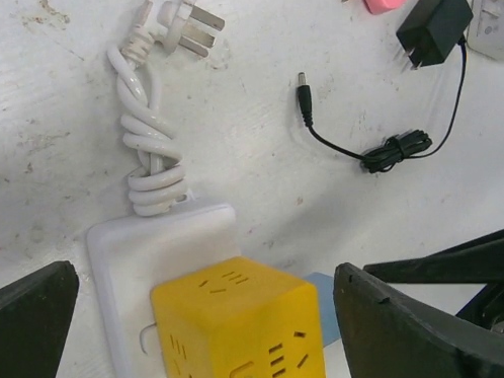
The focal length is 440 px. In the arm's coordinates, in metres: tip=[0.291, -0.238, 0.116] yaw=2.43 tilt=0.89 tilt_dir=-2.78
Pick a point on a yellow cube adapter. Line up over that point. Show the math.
Yellow cube adapter: pixel (237, 311)
Going straight down, the gripper lands at: (127, 234)
Gap right in the picture ≈ 0.028 m
Gap up in the picture ≈ -0.026 m
Picture right, in the arm's axes = (cos(yaw), sin(yaw)) = (cos(2.43), sin(2.43)) = (-0.757, 0.653)
Picture up, in the arm's axes = (-sin(yaw), cos(yaw)) = (-0.653, -0.757)
Move = gap right × picture right + gap up × picture up = 0.028 × (-0.757, 0.653) + (-0.026) × (-0.653, -0.757) = (-0.004, 0.038) m
Target = tip + move = (0.291, -0.238) + (-0.004, 0.038) = (0.287, -0.200) m
Length of the move = √((-0.004)² + 0.038²) = 0.038 m
Lined up before moving (within 0.02 m)? 0.038 ≥ 0.02, so no
